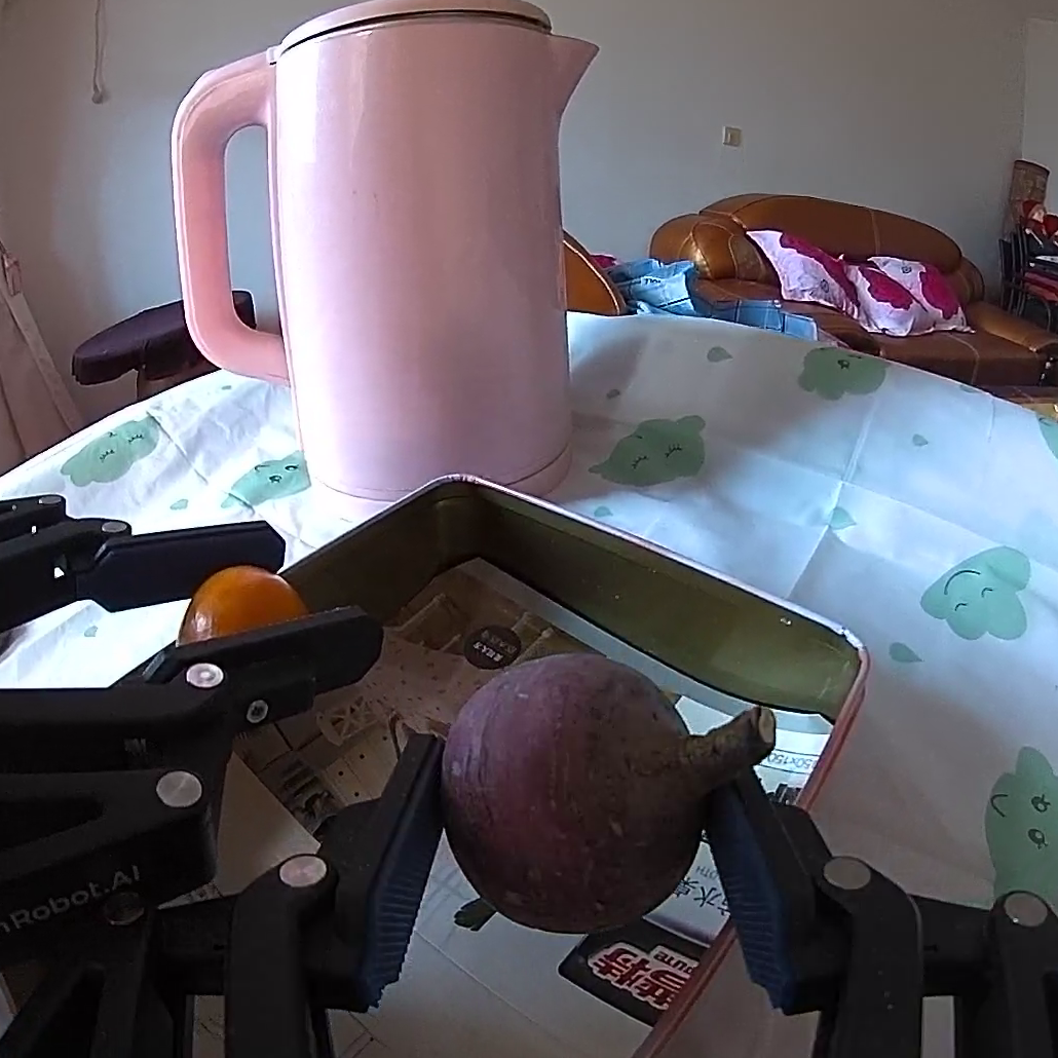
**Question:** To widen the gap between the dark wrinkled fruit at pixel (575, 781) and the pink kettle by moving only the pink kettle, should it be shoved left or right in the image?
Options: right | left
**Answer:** left

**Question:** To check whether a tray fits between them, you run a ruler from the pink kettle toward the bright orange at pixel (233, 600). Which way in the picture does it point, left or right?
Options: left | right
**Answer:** left

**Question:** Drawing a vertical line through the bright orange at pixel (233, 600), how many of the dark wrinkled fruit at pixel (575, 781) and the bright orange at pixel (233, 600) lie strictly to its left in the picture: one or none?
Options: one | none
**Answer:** none

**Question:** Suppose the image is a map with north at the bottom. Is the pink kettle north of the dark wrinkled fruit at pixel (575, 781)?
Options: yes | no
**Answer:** no

